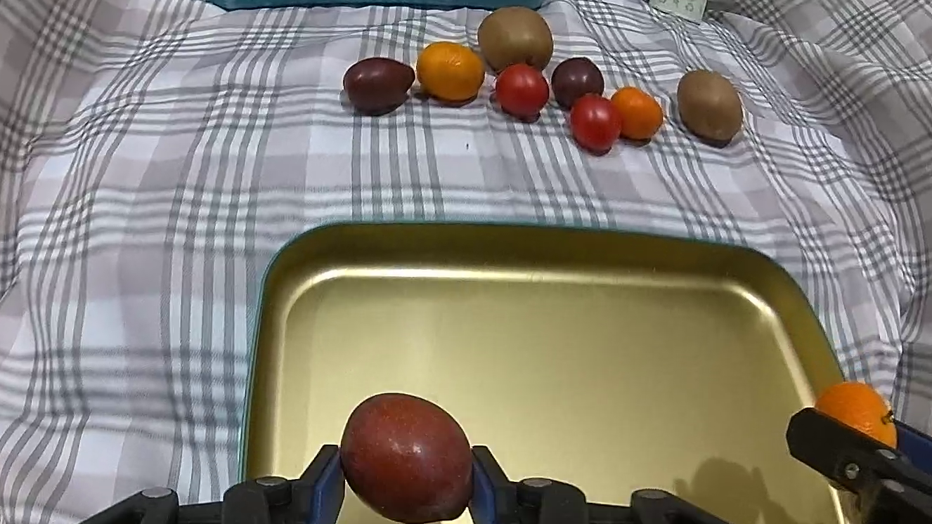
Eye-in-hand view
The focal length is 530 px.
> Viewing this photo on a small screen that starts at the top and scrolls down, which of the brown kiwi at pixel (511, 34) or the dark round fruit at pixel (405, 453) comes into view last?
The dark round fruit.
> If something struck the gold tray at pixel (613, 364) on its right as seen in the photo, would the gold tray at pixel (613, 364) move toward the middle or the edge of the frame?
The middle.
